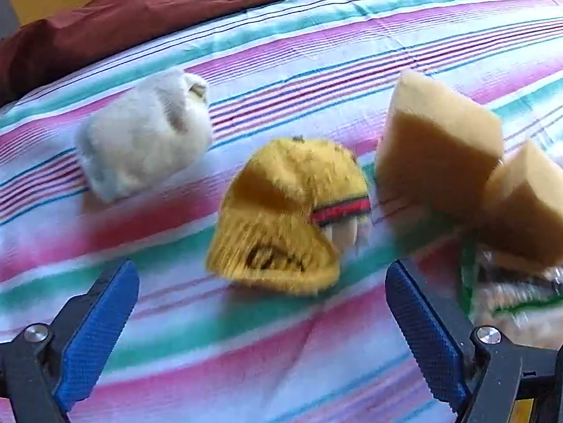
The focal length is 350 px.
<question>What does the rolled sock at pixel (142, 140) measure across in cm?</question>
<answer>5.2 centimetres</answer>
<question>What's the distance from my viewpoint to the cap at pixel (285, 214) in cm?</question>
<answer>13.5 centimetres</answer>
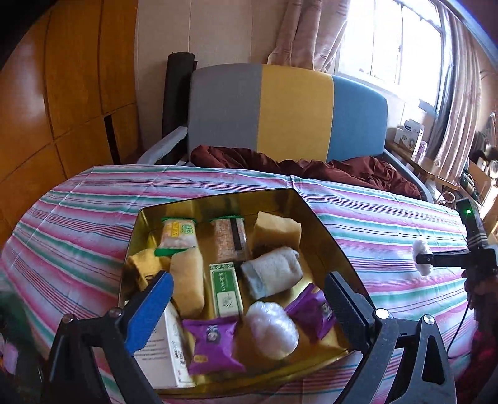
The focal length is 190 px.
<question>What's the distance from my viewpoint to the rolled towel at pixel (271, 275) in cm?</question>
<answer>21.0 centimetres</answer>
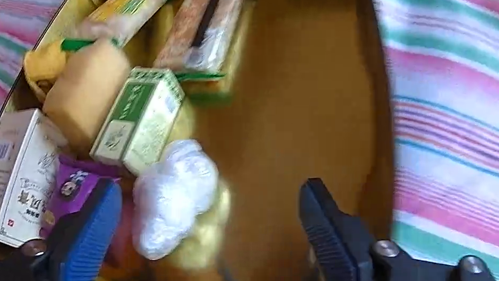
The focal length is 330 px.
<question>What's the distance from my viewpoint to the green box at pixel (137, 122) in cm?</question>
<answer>19.7 centimetres</answer>
